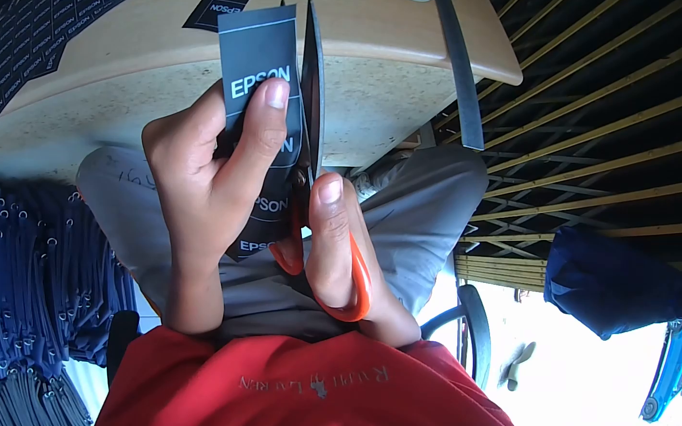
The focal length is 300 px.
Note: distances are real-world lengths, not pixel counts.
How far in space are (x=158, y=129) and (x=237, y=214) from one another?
0.197ft

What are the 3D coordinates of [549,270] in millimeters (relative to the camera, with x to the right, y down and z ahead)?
(486, 123, 547)

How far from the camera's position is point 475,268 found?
965 mm

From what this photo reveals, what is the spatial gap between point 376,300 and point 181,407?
182 mm

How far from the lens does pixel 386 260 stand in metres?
0.45

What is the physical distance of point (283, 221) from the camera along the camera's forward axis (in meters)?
0.19

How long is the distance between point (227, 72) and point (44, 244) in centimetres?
76.6

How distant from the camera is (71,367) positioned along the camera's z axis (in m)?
0.70

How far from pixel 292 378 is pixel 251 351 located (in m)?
0.06

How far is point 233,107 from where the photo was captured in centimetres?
11.9

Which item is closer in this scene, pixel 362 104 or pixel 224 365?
pixel 224 365

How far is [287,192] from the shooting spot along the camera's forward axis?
0.564 feet

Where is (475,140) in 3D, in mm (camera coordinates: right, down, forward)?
(138, -72, 271)

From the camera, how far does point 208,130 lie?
11.8cm

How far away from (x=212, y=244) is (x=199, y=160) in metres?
0.06

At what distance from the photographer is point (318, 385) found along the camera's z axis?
0.28m

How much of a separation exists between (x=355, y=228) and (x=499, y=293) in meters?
1.24

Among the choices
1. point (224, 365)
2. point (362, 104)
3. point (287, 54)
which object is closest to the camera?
point (287, 54)

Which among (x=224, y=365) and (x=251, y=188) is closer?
(x=251, y=188)

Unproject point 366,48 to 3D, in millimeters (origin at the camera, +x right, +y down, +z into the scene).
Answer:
(31, -162, 262)

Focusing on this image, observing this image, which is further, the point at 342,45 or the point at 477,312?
the point at 477,312

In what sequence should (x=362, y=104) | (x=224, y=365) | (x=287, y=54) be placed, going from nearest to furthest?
1. (x=287, y=54)
2. (x=224, y=365)
3. (x=362, y=104)

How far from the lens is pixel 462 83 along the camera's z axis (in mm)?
275
